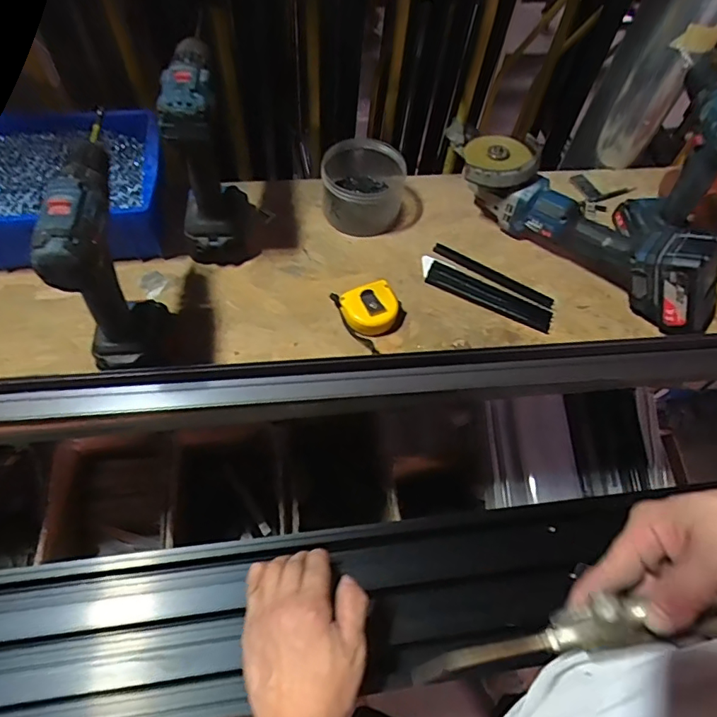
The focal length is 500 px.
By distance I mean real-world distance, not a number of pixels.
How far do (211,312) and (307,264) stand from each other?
145 mm

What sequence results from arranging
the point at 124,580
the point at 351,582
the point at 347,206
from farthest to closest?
the point at 347,206, the point at 124,580, the point at 351,582

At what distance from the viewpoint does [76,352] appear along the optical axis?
583 millimetres

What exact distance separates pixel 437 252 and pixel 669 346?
1.052ft

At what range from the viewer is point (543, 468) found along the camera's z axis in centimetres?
101.7

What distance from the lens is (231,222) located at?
656 mm

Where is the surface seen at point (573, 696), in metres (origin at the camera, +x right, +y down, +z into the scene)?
(0.146, 0.230, 0.341)

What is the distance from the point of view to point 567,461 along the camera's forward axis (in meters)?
1.014

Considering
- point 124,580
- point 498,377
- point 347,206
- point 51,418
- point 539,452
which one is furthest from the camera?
point 539,452

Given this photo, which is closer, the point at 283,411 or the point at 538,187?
the point at 283,411

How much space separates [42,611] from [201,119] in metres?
0.480

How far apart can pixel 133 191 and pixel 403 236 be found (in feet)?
1.212

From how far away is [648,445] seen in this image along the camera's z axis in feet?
3.319

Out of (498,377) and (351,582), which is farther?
(498,377)

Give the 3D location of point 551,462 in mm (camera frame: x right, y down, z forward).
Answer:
(390, 211, 1013)

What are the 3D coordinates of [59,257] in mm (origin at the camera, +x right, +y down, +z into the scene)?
(-236, -80, 396)

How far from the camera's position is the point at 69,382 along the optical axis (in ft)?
1.810

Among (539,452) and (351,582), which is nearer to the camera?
(351,582)

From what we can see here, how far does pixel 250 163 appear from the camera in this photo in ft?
3.287

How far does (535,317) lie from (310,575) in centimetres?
43.3

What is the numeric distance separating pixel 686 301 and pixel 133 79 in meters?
0.882

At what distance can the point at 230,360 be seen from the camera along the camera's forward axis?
59.7cm

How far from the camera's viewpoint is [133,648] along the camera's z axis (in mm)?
431
